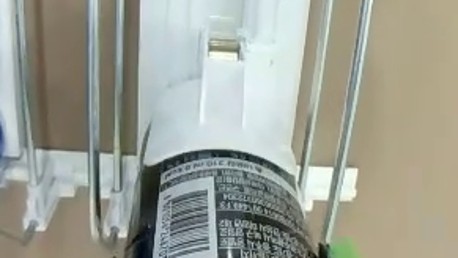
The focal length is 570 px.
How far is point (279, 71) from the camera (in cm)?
22.2
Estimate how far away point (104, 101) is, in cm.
23.5
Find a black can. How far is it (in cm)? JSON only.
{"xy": [221, 250], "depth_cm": 11.9}
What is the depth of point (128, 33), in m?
0.222
